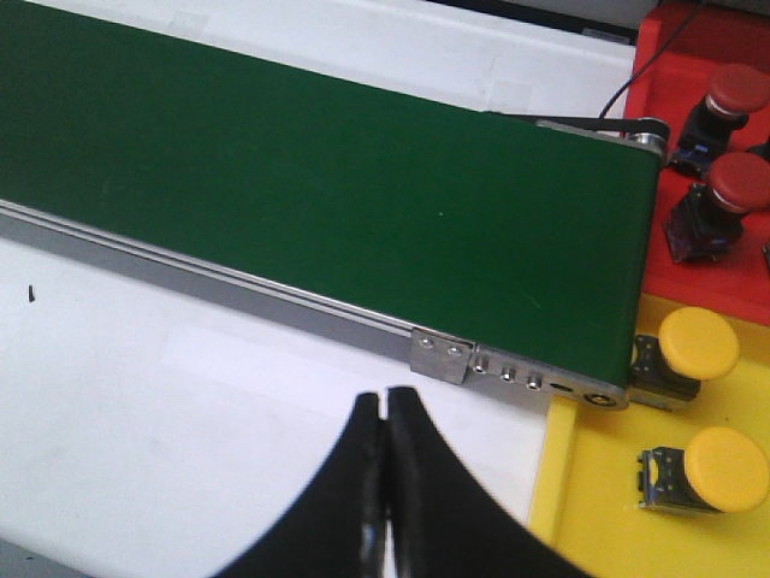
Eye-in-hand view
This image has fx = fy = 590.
Q: Find: distance between gripper tips and the red tray located at (710, 272). Give it in inches. Say it as you would aloud.
A: Fourteen inches
Q: The yellow tray located at (602, 506): lateral and vertical shift needed to align the TCP? Give it in inches. Say it as you would aloud.
A: Right: five inches / down: seven inches
Q: Estimate depth: the yellow tray located at (602, 506). Give it in inches. Say it as you would aloud.
A: Thirteen inches
